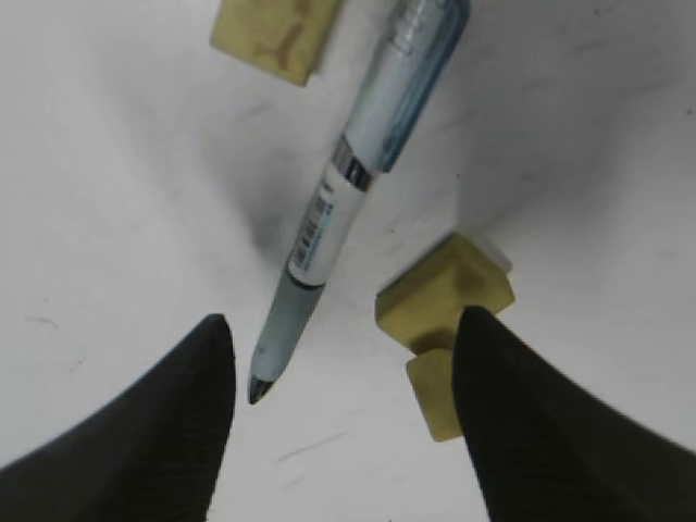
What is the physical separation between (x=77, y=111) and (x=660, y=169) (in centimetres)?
14.4

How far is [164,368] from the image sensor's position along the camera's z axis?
0.092m

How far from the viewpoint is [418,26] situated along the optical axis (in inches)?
4.58

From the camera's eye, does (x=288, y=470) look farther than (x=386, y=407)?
Yes

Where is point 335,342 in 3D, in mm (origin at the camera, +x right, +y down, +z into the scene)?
(-5, 32, 169)

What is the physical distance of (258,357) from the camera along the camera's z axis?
17.1 cm

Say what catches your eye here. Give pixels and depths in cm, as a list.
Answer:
- pen [348, 197]: 13.7 cm

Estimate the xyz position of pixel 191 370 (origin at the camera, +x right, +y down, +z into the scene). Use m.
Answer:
(-0.027, 0.022, 0.092)

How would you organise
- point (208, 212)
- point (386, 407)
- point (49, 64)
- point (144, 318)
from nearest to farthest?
point (49, 64), point (208, 212), point (144, 318), point (386, 407)

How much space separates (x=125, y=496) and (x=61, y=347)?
12.6 cm

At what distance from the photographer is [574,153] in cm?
13.3

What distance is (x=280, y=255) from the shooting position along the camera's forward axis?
151 millimetres

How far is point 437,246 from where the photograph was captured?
5.85 inches

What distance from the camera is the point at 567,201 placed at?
14.1 centimetres

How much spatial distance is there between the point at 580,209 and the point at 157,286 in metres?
0.121

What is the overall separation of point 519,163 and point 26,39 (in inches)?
4.68

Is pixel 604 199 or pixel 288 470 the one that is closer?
pixel 604 199

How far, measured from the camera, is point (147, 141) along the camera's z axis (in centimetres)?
13.3
